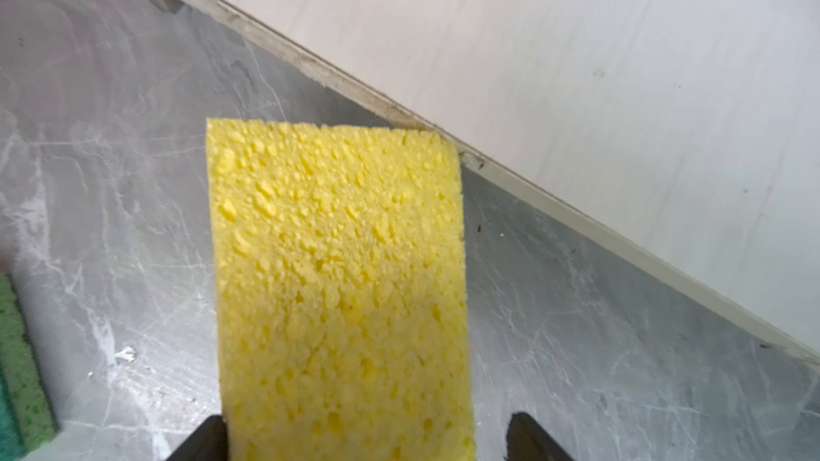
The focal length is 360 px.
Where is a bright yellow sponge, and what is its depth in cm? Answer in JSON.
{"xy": [335, 204], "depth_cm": 10.8}
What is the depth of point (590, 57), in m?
0.12
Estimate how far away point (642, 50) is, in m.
0.13
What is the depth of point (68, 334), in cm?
15.8
